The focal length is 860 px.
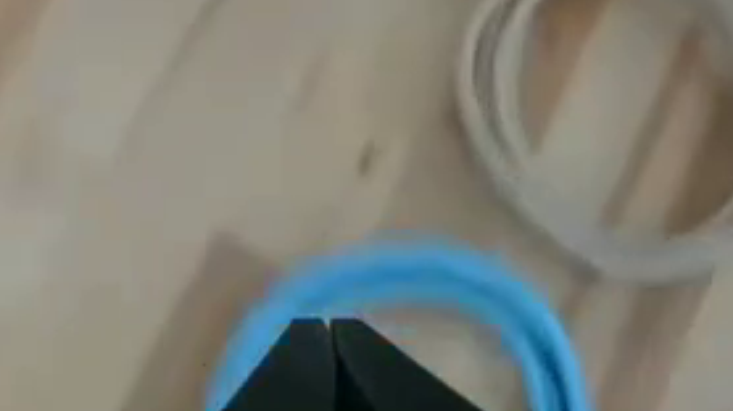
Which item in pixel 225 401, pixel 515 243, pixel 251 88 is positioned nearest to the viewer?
pixel 225 401

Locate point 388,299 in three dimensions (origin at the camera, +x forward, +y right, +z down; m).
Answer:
(0.300, 0.007, 0.033)

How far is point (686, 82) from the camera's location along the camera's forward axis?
36.3 centimetres

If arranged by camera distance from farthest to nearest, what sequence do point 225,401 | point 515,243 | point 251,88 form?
point 515,243, point 251,88, point 225,401

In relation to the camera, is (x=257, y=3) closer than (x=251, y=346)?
No

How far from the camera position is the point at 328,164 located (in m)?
0.306

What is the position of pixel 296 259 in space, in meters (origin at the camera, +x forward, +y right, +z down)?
(0.297, -0.025, 0.019)

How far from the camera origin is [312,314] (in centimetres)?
28.8

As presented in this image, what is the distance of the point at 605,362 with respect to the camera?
0.331 m

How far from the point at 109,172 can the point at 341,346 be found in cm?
20.1

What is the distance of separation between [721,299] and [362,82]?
6.52 inches

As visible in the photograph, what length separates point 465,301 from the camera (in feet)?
0.989

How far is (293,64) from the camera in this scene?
30.7cm

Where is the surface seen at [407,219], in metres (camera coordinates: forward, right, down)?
(0.313, 0.014, 0.005)

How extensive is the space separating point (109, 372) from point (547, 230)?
16.7 centimetres

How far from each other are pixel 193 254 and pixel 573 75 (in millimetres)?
164

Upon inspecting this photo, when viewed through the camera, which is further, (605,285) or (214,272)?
(605,285)

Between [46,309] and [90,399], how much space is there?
0.032 m

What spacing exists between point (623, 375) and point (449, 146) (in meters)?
0.108

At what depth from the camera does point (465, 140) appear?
1.068ft

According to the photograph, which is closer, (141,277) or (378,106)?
(141,277)

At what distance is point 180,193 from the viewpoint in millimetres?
286

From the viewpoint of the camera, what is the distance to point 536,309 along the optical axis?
0.998 feet
